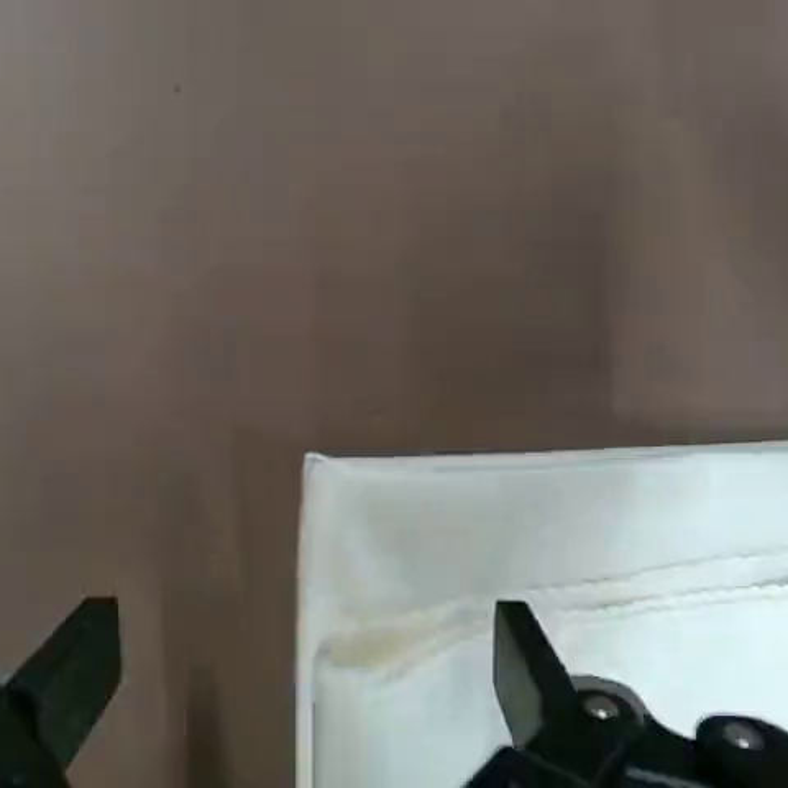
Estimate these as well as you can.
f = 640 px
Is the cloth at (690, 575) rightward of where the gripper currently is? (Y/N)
Y

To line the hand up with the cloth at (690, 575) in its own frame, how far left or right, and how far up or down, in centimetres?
right: 13.4 centimetres, down: 2.2 centimetres

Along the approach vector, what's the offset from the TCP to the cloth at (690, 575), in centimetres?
7.6 centimetres

